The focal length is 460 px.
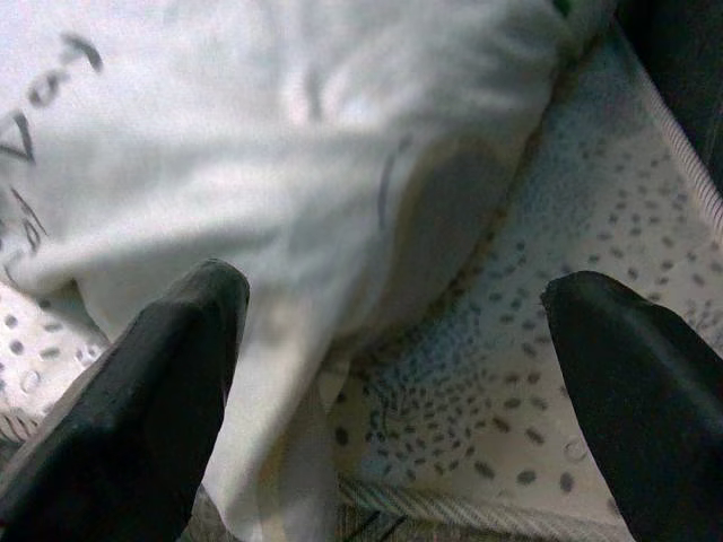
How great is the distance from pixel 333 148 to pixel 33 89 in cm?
13.2

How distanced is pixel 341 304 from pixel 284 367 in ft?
0.085

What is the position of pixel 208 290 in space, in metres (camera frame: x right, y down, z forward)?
(-0.028, 0.004, 0.082)

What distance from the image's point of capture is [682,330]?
7.1 centimetres

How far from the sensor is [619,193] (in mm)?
323

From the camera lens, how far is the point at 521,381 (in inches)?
8.73

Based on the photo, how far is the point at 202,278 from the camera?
0.291ft

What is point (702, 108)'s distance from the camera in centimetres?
35.6

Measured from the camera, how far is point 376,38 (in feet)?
0.562

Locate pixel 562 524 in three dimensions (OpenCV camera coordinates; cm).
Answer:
(7.7, 9.9, 17.8)

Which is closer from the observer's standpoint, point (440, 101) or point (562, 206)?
point (440, 101)

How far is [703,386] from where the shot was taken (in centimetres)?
6.1

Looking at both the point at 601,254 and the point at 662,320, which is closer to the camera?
the point at 662,320

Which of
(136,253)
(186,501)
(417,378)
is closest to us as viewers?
(186,501)

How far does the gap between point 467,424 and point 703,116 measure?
0.318 m

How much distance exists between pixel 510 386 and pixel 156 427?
19.0 centimetres

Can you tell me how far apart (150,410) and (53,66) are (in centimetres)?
18.5

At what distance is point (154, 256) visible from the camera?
150mm

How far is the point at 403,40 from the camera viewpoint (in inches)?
6.79

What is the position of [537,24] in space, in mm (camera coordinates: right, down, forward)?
(90, -125, 236)

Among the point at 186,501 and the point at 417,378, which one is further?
the point at 417,378

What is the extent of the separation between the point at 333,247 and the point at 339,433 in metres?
0.112

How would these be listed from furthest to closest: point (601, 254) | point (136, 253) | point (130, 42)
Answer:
1. point (601, 254)
2. point (130, 42)
3. point (136, 253)
